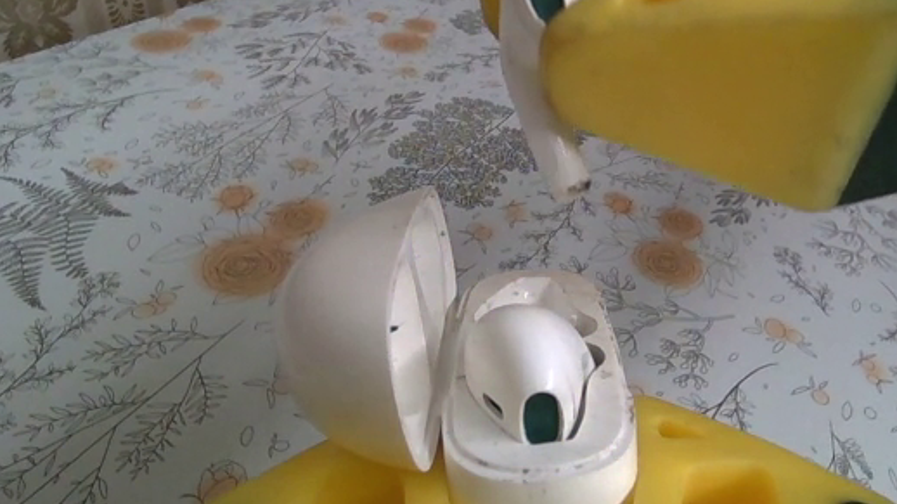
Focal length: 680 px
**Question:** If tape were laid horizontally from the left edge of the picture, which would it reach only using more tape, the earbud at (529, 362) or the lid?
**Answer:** the earbud

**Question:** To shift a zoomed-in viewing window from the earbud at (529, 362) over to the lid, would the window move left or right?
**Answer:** left

